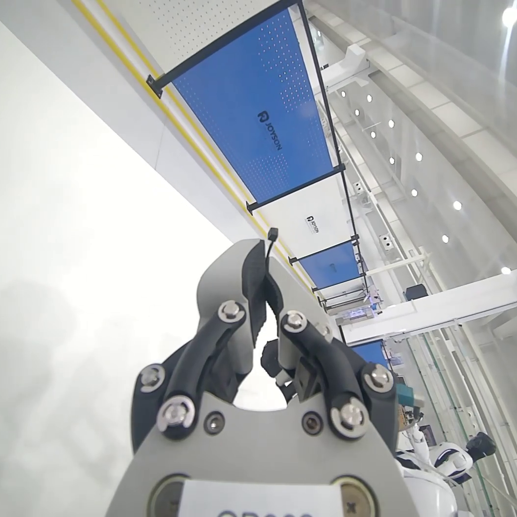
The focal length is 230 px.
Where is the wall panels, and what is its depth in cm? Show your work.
Location: (260, 106)
Edge pixels: (226, 44), (315, 179)
Apparent size = √((315 - 226)² + (179 - 44)²) = 162 px
Real size ≈ 134.7 cm
Distance from the camera = focal length × real size / apparent size = 230 × 134.7 / 162 = 191.2 cm
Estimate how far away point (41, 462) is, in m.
0.141
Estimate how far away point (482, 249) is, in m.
4.158
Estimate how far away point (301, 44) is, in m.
1.644
